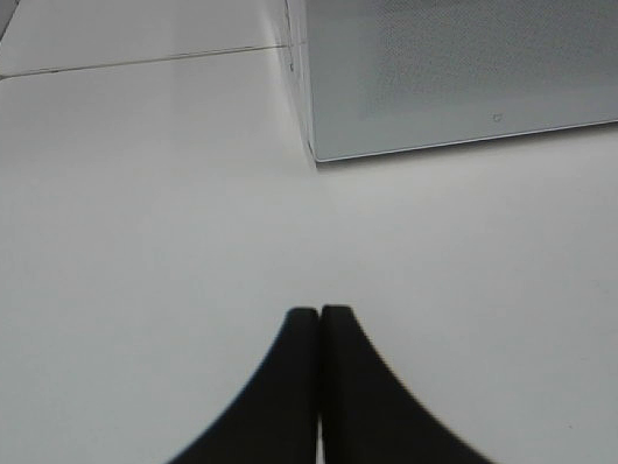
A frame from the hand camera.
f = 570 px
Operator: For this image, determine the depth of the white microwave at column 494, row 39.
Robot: Its depth is about 17.7 in.
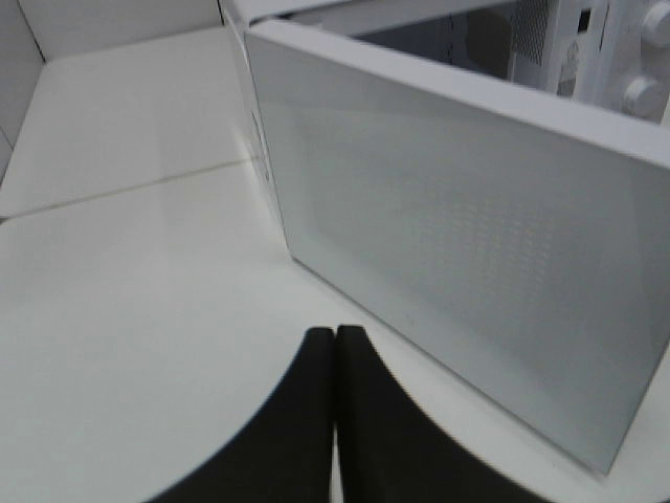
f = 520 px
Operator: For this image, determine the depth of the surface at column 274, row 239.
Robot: Its depth is about 23.3 in.
